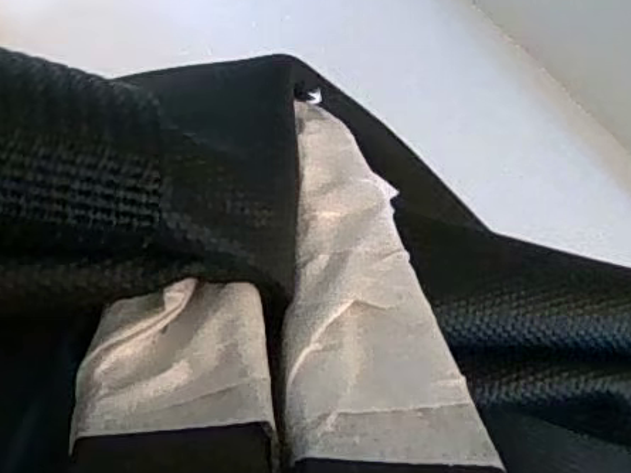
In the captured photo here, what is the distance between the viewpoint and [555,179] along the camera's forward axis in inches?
26.39

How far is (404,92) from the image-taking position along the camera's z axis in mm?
690

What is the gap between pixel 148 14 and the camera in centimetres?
65.3

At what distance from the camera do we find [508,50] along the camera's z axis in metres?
0.755
